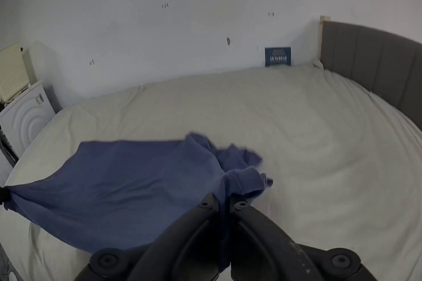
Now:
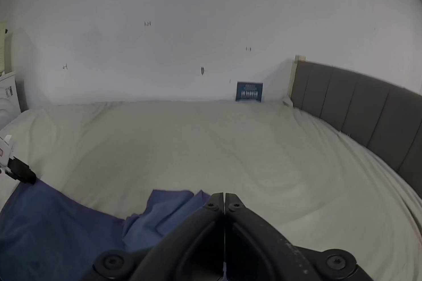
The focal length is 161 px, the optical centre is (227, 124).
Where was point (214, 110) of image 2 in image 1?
[245, 78]
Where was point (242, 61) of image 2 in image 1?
[266, 27]
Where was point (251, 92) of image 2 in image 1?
[280, 57]
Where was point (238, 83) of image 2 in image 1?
[266, 49]
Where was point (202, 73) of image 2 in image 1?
[228, 44]
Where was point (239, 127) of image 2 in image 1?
[271, 91]
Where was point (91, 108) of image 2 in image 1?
[125, 93]
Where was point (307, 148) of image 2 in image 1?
[338, 109]
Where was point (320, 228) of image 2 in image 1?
[350, 185]
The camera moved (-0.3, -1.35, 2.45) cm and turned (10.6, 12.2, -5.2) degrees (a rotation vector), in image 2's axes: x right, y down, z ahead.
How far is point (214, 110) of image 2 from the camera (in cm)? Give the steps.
In image 1: (245, 78)
Lens distortion: small
With the camera's turn undone = (245, 78) rotated by (-10.6, -12.2, 5.2) degrees = (213, 109)
Disparity in x = 213 - 214 = -1 px, too small to triangulate
Depth ≈ 77.4 cm
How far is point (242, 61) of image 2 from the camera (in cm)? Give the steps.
In image 1: (266, 27)
Lens distortion: too large to triangulate
Depth ≈ 93.8 cm
